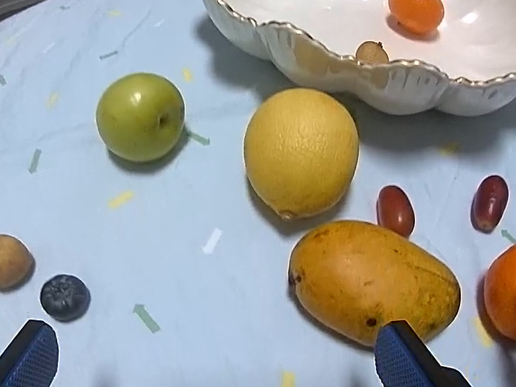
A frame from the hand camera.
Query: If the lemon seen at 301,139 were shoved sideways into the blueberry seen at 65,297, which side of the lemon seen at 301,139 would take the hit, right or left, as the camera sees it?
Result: left
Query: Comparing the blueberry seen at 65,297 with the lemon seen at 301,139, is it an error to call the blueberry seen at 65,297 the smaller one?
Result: no
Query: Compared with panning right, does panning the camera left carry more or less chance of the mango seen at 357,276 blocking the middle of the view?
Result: less
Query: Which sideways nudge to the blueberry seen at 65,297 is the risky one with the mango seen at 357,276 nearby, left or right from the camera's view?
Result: right
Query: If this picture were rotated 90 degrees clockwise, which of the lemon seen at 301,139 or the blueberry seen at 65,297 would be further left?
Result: the blueberry
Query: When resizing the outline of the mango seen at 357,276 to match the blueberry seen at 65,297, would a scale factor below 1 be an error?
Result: no
